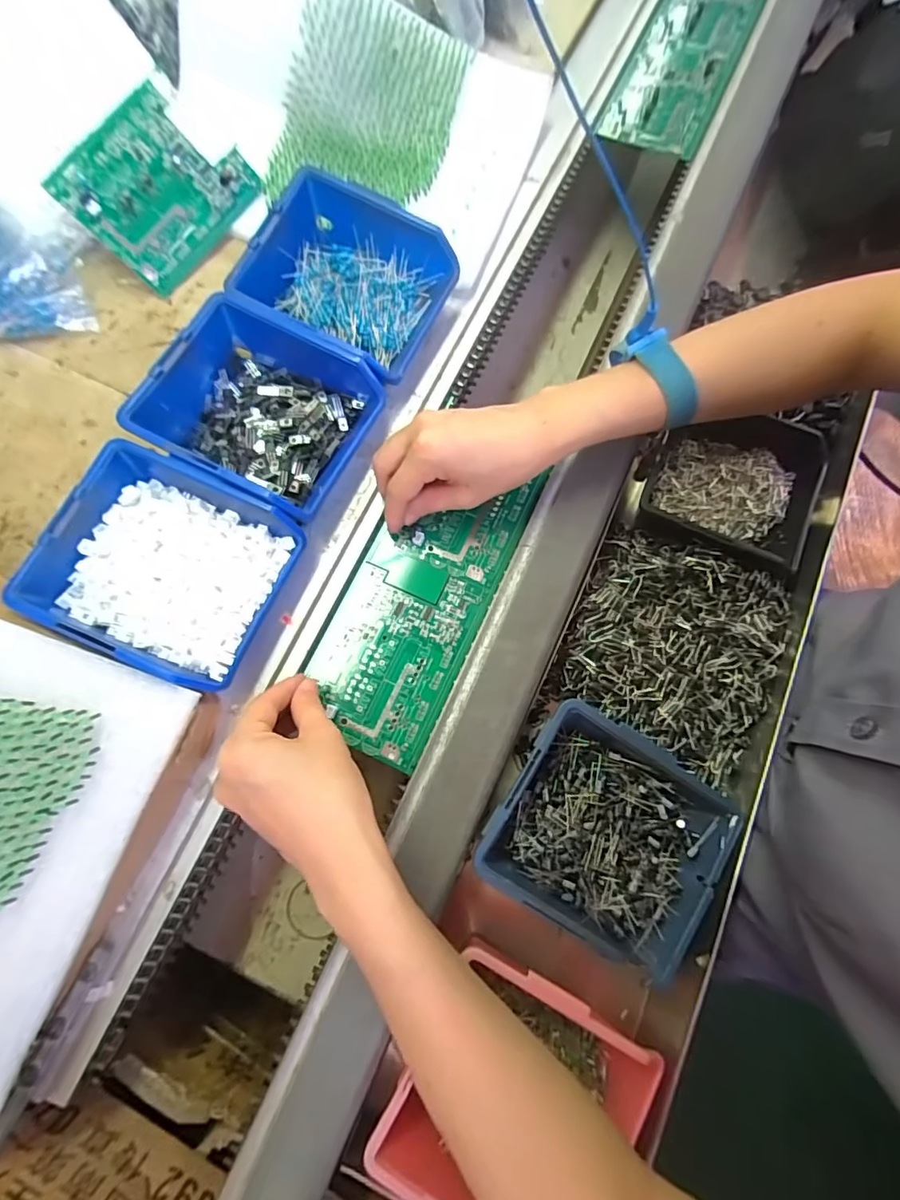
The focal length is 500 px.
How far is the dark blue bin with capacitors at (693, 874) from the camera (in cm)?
31.6
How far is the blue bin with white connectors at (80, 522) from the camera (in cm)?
31.6
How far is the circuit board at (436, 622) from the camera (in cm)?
35.3
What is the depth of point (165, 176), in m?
0.393
